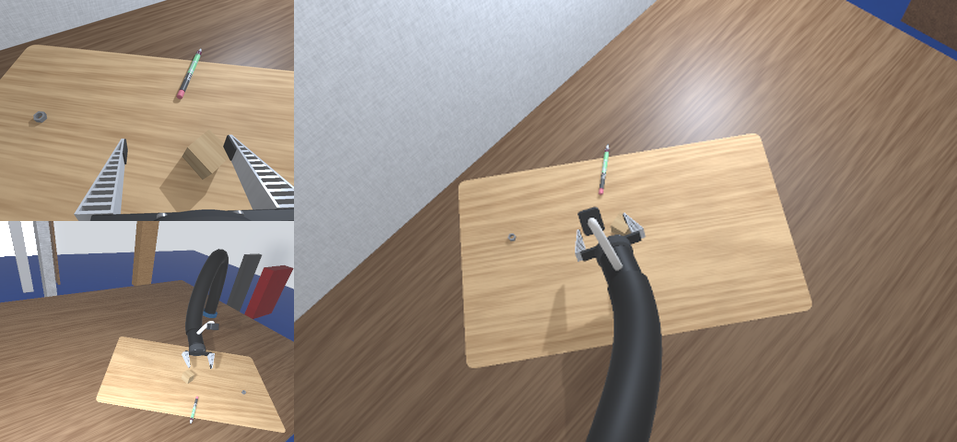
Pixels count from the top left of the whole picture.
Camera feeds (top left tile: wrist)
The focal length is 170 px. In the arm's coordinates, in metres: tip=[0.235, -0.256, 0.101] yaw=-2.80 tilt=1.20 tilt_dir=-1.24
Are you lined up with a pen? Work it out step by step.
Pen: at (188, 75)
Going straight down, the gripper lands at: (168, 162)
Error right in the image ~ 0.042 m
Error up in the image ~ 0.122 m
Image right, in the arm's axes = (cos(yaw), sin(yaw)) = (cos(-2.80), sin(-2.80)) = (-0.942, -0.335)
Image up, in the arm's axes = (-sin(yaw), cos(yaw)) = (0.335, -0.942)
Move = error right * image right + error up * image up = 0.042 * (-0.942, -0.335) + 0.122 * (0.335, -0.942) = (0.001, -0.129) m
Goal = tip + move = (0.235, -0.256) + (0.001, -0.129) = (0.236, -0.385) m
Distance to move = sqrt(0.001**2 + (-0.129)**2) = 0.129 m
Lined up (within 0.02 m)? 0.129 >= 0.02, so no
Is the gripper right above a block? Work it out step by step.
Block: at (206, 154)
Going straight down, the gripper lands at: (168, 162)
Error right in the image ~ 0.033 m
Error up in the image ~ -0.002 m
Image right, in the arm's axes = (cos(yaw), sin(yaw)) = (cos(-2.80), sin(-2.80)) = (-0.942, -0.335)
Image up, in the arm's axes = (-sin(yaw), cos(yaw)) = (0.335, -0.942)
Move = error right * image right + error up * image up = 0.033 * (-0.942, -0.335) + (-0.002) * (0.335, -0.942) = (-0.032, -0.009) m
Goal = tip + move = (0.235, -0.256) + (-0.032, -0.009) = (0.203, -0.265) m
Distance to move = sqrt((-0.032)**2 + (-0.009)**2) = 0.033 m
Lined up (within 0.02 m)? 0.033 >= 0.02, so no
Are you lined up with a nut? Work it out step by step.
Nut: at (39, 114)
Going straight down, the gripper lands at: (168, 162)
Error right in the image ~ -0.162 m
Error up in the image ~ 0.065 m
Image right, in the arm's axes = (cos(yaw), sin(yaw)) = (cos(-2.80), sin(-2.80)) = (-0.942, -0.335)
Image up, in the arm's axes = (-sin(yaw), cos(yaw)) = (0.335, -0.942)
Move = error right * image right + error up * image up = -0.162 * (-0.942, -0.335) + 0.065 * (0.335, -0.942) = (0.174, -0.007) m
Goal = tip + move = (0.235, -0.256) + (0.174, -0.007) = (0.409, -0.263) m
Distance to move = sqrt(0.174**2 + (-0.007)**2) = 0.174 m
Lined up (within 0.02 m)? 0.174 >= 0.02, so no
